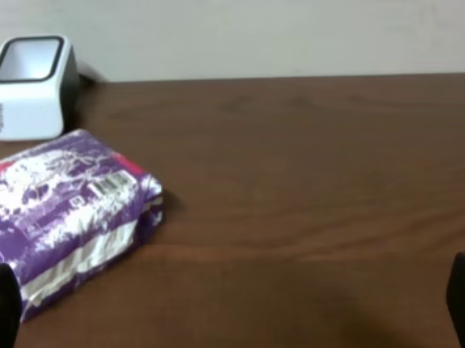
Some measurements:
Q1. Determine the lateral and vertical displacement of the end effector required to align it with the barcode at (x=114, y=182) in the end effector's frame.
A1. Left by 3.2 inches, down by 3.3 inches.

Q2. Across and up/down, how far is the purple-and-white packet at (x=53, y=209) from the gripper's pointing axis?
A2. Left by 4.5 inches, down by 3.4 inches.

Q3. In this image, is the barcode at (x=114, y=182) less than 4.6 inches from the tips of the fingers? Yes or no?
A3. No.

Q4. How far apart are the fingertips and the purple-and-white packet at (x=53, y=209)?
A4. Approximately 8.6 inches.

